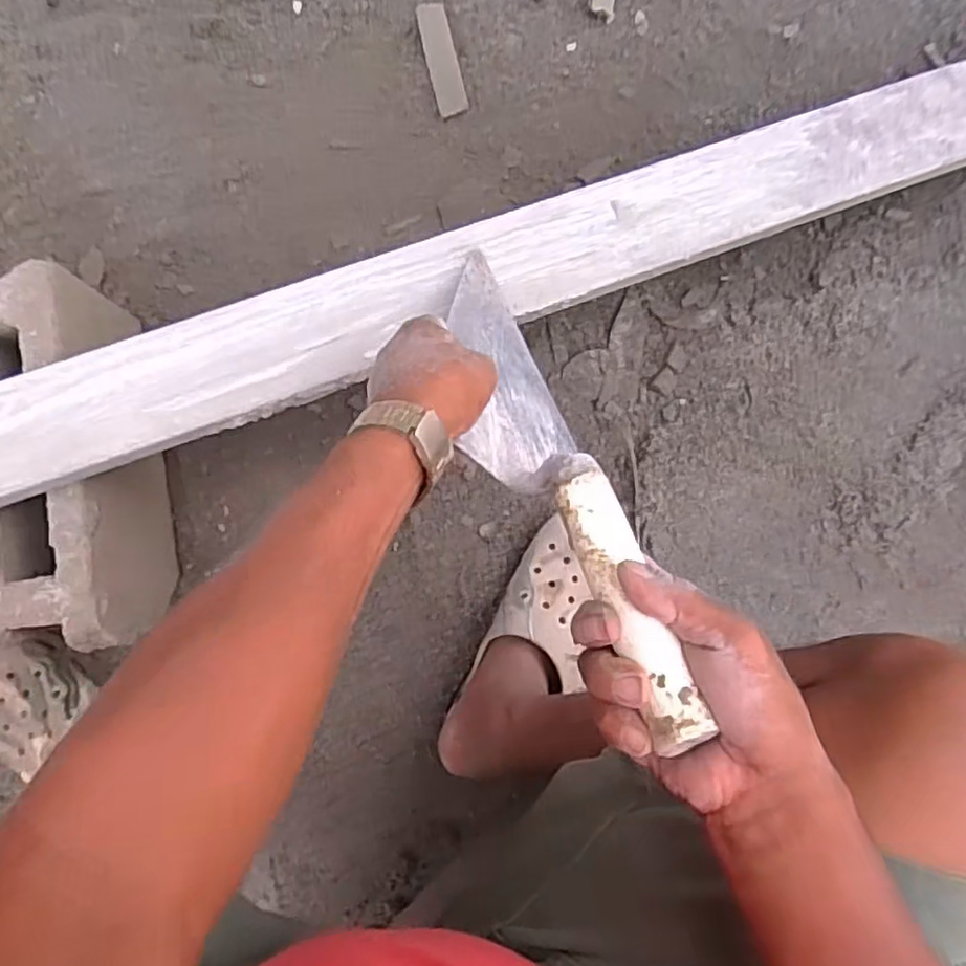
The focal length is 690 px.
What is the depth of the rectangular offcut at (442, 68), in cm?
69.8
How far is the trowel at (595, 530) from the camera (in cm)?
41.9
